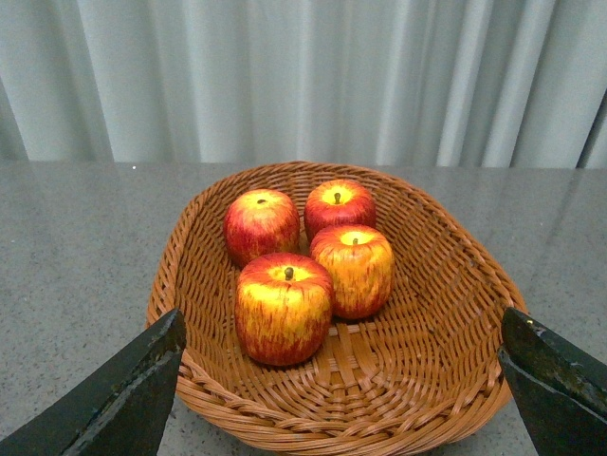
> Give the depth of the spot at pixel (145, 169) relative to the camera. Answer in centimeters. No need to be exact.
Approximately 62 cm
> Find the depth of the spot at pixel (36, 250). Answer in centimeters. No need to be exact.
Approximately 40 cm
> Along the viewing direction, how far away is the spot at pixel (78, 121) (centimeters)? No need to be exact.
Approximately 65 cm
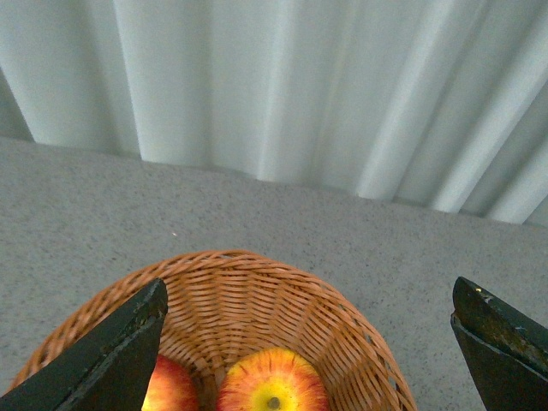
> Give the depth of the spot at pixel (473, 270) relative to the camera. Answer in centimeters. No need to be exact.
Approximately 39 cm
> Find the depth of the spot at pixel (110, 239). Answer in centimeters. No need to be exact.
Approximately 36 cm
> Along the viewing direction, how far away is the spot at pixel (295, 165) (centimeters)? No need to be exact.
Approximately 46 cm
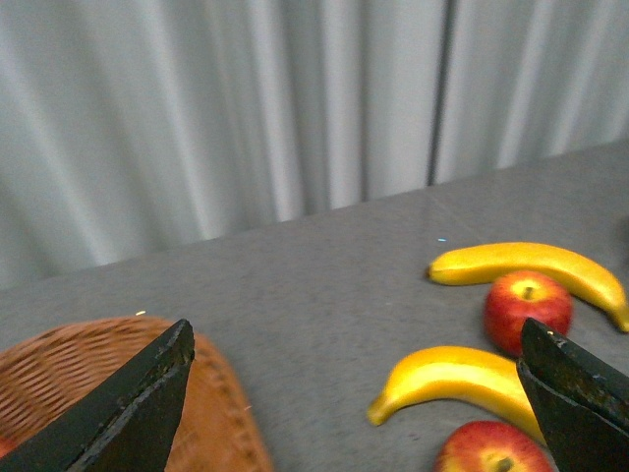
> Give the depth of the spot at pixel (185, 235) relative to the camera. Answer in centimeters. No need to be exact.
Approximately 56 cm
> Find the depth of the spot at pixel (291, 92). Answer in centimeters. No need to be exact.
Approximately 48 cm
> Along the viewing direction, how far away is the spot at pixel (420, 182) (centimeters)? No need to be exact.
Approximately 61 cm
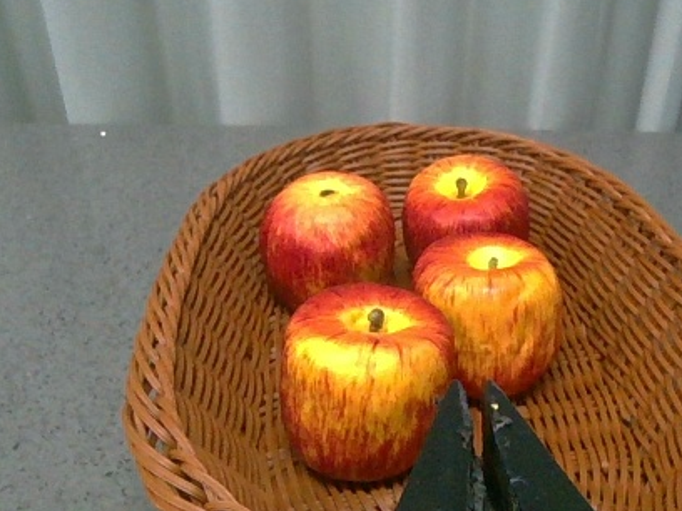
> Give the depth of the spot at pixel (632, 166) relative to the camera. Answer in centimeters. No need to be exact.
Approximately 55 cm
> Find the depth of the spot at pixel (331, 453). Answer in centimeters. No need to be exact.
Approximately 24 cm
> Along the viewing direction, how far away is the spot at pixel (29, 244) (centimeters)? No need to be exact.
Approximately 46 cm
